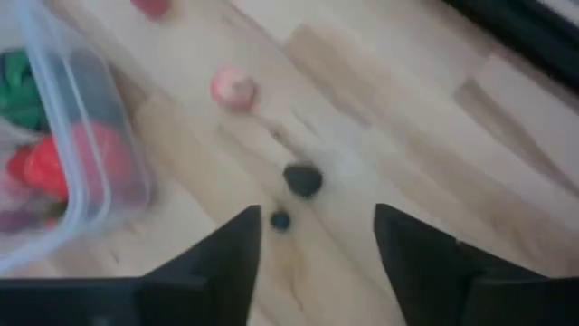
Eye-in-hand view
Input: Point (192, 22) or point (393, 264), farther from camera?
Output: Point (192, 22) is farther.
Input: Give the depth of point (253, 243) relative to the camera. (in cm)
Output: Looks like 9.1 cm.
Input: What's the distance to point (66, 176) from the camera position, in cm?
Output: About 14.7 cm from the camera.
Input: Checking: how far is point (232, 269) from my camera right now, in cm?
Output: Point (232, 269) sits about 7.2 cm away.
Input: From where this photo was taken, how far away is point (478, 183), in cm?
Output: 18.9 cm or so.
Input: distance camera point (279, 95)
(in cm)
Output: 22.1 cm.
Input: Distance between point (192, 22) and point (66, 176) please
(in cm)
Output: Looks like 15.8 cm.
